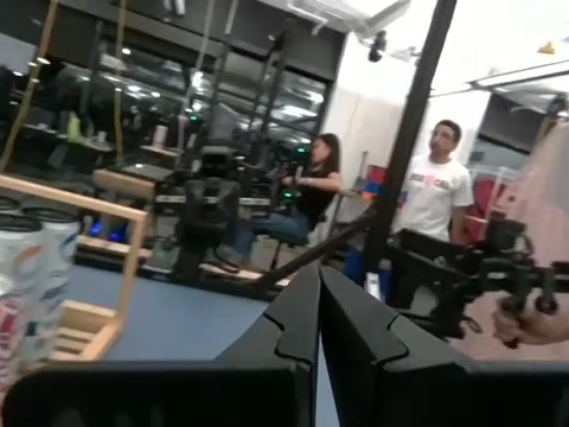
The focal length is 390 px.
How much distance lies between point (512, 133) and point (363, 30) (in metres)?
1.905

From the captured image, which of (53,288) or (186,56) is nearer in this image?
(53,288)

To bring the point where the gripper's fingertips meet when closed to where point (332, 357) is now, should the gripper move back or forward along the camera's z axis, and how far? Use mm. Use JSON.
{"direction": "back", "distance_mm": 21}

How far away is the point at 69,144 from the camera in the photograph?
11.316ft

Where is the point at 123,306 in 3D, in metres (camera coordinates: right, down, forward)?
(-0.207, 0.120, 0.490)

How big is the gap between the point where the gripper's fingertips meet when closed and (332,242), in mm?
716

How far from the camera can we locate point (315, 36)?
386.4 centimetres

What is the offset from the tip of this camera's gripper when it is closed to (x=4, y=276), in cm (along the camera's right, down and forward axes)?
(-21.9, 2.7, 17.2)

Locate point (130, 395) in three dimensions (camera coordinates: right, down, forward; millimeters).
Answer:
(-14, 17, 35)

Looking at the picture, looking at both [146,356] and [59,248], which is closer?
[59,248]

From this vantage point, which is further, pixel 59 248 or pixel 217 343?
pixel 217 343

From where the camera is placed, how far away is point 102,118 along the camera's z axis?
11.361ft

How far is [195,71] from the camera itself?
3551 mm

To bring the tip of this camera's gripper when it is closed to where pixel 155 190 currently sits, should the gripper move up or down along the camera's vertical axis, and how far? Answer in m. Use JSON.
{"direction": "up", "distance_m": 0.057}

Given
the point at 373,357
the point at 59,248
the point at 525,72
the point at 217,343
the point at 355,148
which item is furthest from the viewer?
the point at 355,148

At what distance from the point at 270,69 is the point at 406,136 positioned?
314.4 cm

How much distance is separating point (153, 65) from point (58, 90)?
2.828ft

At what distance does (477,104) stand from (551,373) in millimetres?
4520

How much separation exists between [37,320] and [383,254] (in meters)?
0.655

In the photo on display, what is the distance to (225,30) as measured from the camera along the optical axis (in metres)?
3.564

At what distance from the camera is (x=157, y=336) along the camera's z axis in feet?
1.672

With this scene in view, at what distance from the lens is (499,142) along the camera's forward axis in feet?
13.232

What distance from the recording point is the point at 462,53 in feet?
11.634

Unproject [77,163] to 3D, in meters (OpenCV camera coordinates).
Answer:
(-1.887, -0.459, 3.472)

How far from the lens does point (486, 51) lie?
3.369 meters

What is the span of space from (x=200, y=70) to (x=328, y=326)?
12.529 feet

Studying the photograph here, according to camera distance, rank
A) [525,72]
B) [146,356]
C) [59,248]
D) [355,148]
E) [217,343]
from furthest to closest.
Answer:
[355,148]
[525,72]
[217,343]
[146,356]
[59,248]
